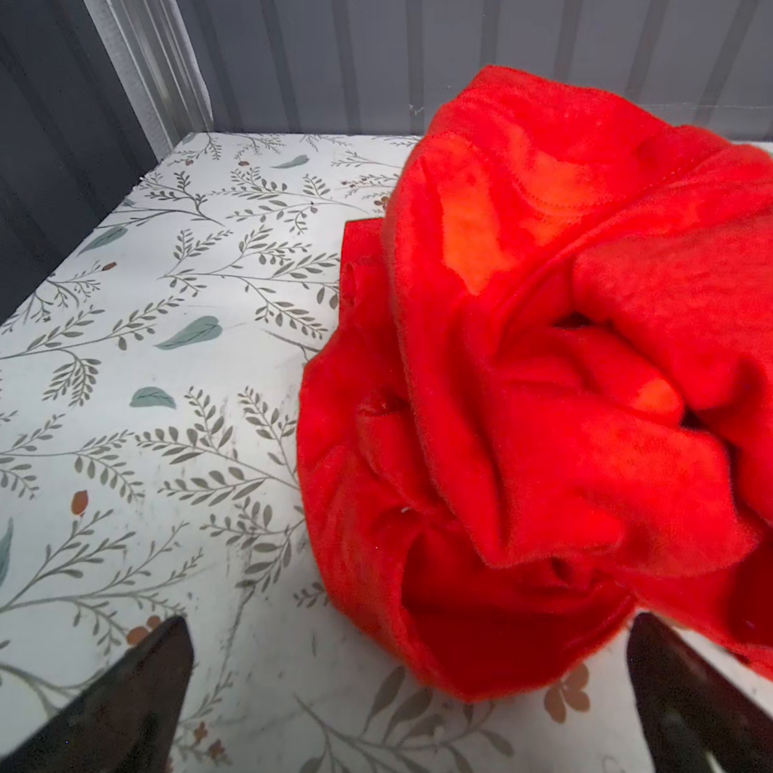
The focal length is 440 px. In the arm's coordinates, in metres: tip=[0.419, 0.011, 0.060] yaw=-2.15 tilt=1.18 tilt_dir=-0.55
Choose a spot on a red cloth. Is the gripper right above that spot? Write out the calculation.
Red cloth: at (630, 399)
Going straight down, the gripper lands at: (407, 656)
Offset right in the image ≈ 0.049 m
Offset up in the image ≈ 0.035 m
Image right, in the arm's axes = (cos(yaw), sin(yaw)) = (cos(-2.15), sin(-2.15)) = (-0.547, -0.837)
Image up, in the arm's axes = (-sin(yaw), cos(yaw)) = (0.837, -0.547)
Move = offset right × image right + offset up × image up = 0.049 × (-0.547, -0.837) + 0.035 × (0.837, -0.547) = (0.002, -0.060) m
Goal = tip + move = (0.419, 0.011) + (0.002, -0.060) = (0.421, -0.049) m
Distance to move = √(0.002² + (-0.060)²) = 0.060 m
Lined up (within 0.02 m)? 0.060 ≥ 0.02, so no
